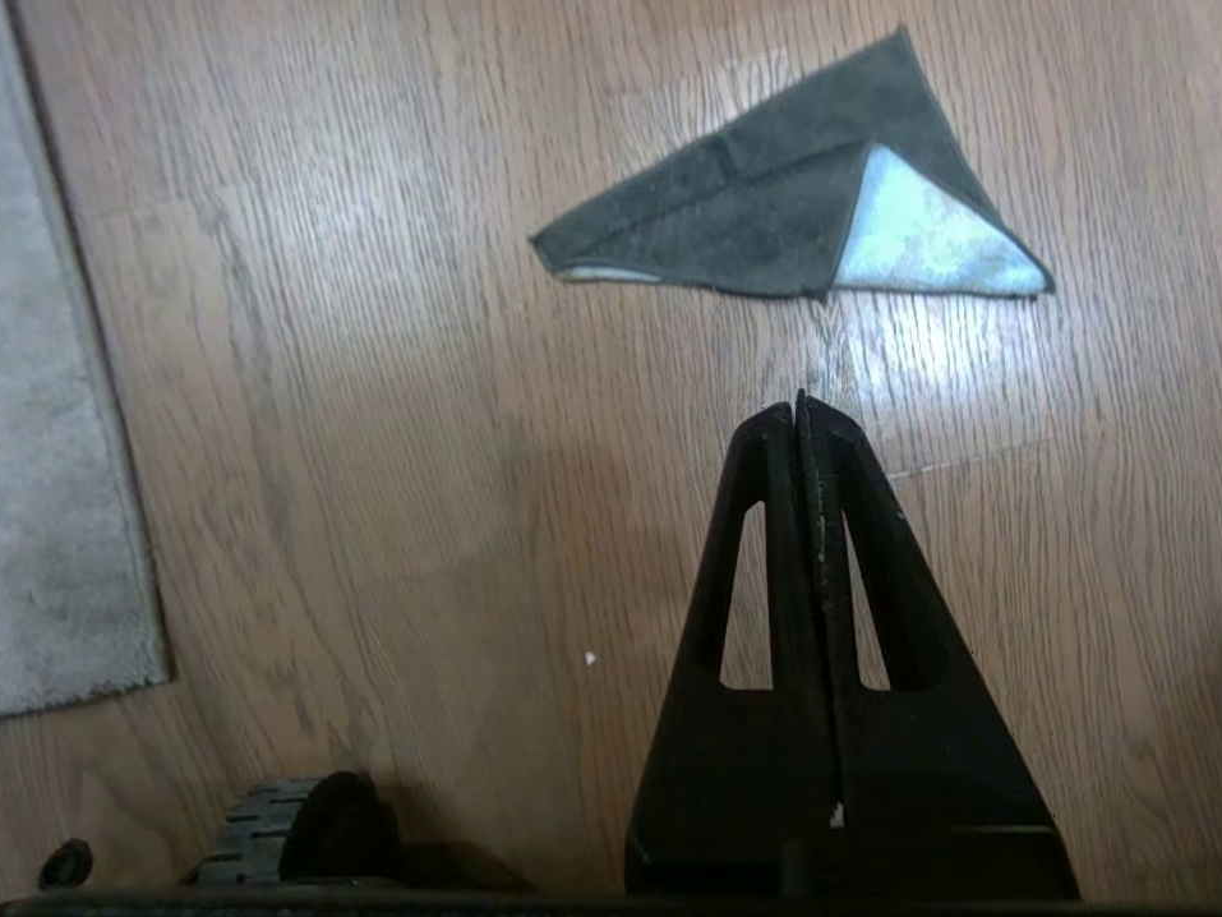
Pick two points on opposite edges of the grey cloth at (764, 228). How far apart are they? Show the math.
Physical span ≈ 12.5 cm
Opposite edges: (716, 132), (799, 295)
Apparent span = √((799 - 716)² + (295 - 132)²) = 183 px
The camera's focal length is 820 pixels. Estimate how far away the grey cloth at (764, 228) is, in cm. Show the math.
Distance = focal length · physical span / apparent span = 820 · 12.5 / 183 = 56.0 cm
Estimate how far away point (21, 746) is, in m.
0.610
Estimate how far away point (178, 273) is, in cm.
58.2
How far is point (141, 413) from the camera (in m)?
0.590
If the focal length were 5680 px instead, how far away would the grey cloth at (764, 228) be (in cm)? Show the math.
Distance = focal length · physical span / apparent span = 5680 · 12.5 / 183 = 388.0 cm
